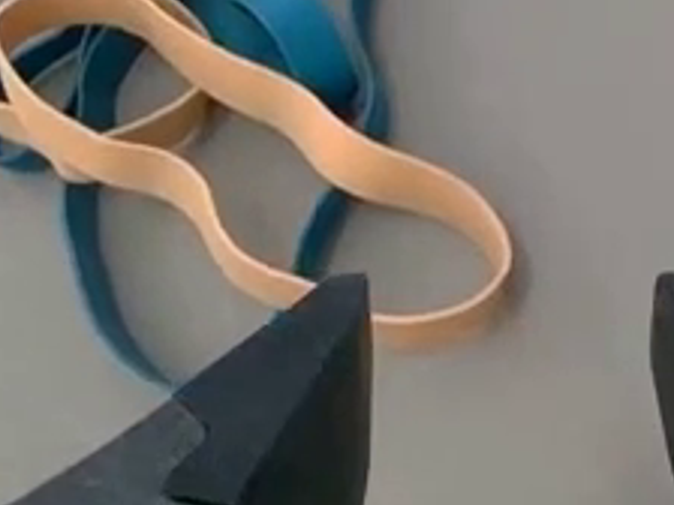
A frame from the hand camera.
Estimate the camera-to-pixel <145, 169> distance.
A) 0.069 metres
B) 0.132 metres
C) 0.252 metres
C)

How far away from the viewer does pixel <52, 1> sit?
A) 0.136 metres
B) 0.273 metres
B)

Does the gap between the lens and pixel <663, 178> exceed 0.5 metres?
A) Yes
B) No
B)

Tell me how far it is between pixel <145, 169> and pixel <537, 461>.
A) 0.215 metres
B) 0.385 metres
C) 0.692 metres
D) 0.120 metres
D)

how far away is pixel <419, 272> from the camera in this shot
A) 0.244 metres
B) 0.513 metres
A)

